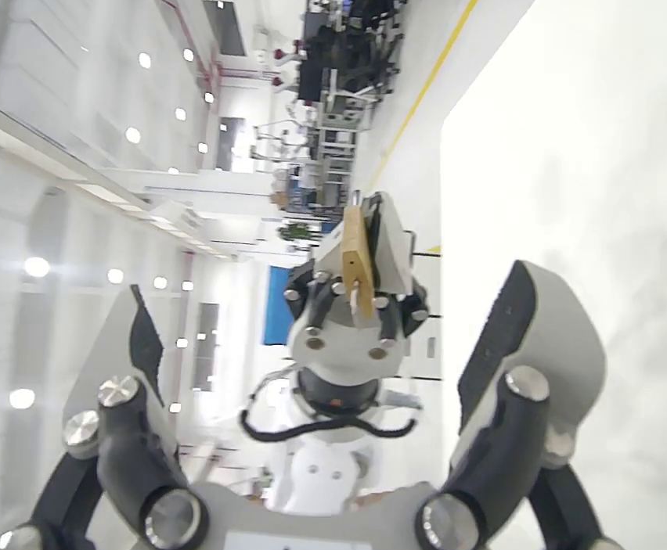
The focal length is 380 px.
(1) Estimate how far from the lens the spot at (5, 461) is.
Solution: 318.2 centimeters
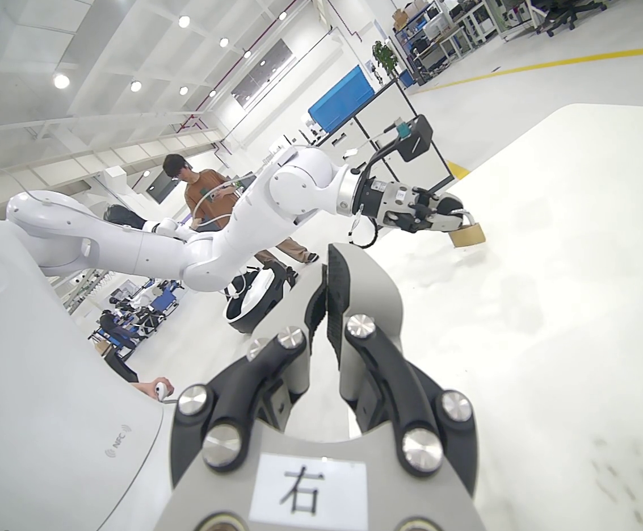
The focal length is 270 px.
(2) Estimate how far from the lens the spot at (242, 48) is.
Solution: 541.3 centimeters
